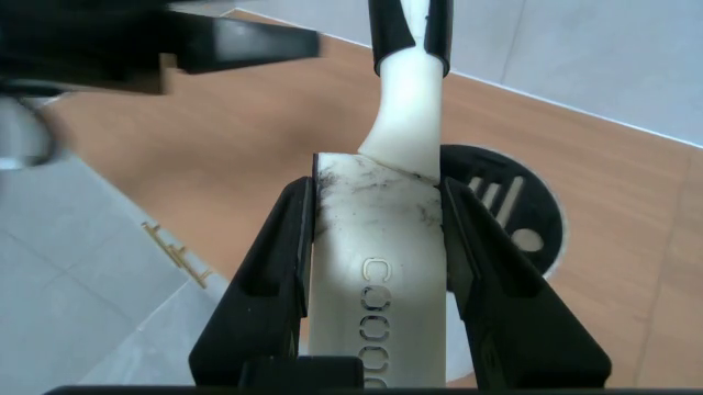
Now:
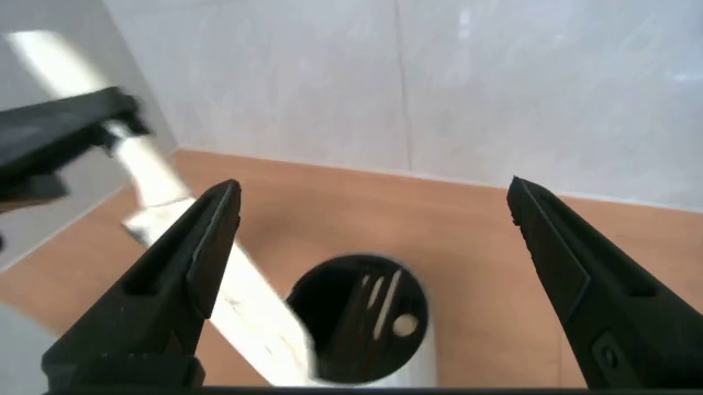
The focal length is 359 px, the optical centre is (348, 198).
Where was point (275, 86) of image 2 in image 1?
out of view
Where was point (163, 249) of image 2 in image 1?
on the gripper
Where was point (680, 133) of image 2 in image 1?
out of view
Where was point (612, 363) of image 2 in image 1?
on the gripper
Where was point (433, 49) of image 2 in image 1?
out of view
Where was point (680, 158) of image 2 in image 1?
out of view
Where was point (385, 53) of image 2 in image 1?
out of view
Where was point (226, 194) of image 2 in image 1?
on the gripper
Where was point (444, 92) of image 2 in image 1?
out of view
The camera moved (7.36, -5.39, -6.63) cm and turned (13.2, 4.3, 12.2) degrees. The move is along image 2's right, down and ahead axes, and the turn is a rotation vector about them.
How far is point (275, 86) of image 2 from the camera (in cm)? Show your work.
Same point in image 1: out of view, so can't triangulate
Depth ≈ 81.8 cm
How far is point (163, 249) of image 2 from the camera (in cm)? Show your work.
Same point in image 1: it moves with the camera, so can't triangulate
Depth ≈ 8.8 cm
